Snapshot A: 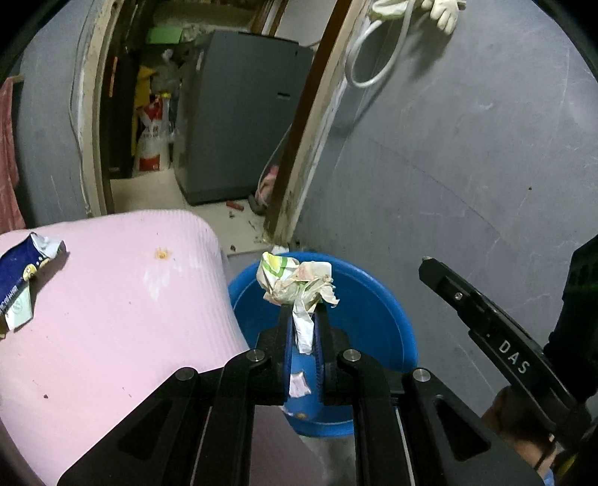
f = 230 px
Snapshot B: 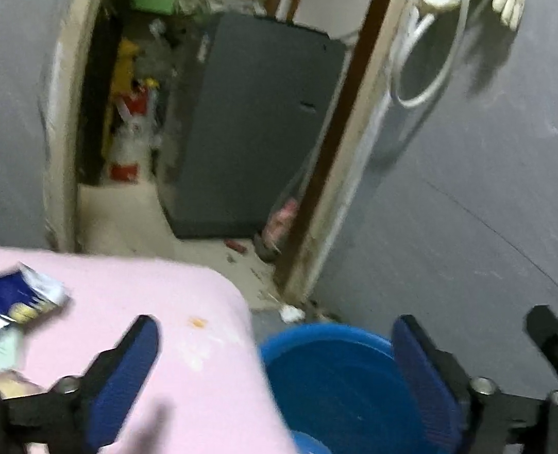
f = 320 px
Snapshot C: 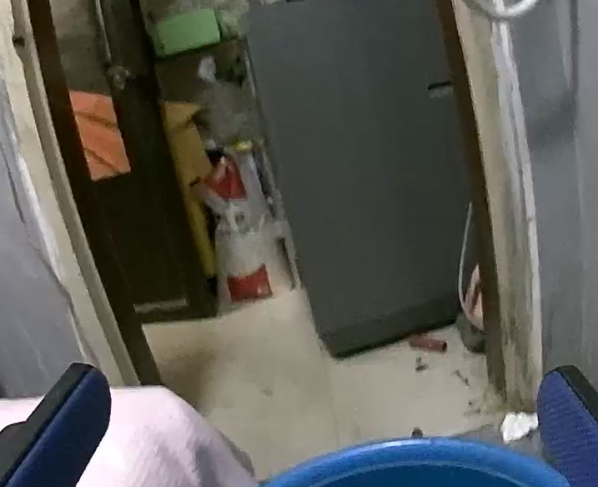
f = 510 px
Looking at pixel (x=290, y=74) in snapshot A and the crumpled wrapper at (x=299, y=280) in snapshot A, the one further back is pixel (x=290, y=74) in snapshot A.
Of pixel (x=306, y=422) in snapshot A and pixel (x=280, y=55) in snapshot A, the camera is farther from pixel (x=280, y=55) in snapshot A.
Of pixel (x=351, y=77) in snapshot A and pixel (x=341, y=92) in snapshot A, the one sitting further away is pixel (x=341, y=92) in snapshot A.
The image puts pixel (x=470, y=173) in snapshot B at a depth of 62.7 cm.
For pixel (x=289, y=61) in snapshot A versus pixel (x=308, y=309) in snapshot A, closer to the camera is pixel (x=308, y=309) in snapshot A.
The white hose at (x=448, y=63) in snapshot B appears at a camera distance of 61.3 cm.
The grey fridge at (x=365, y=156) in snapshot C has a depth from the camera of 110.6 cm.
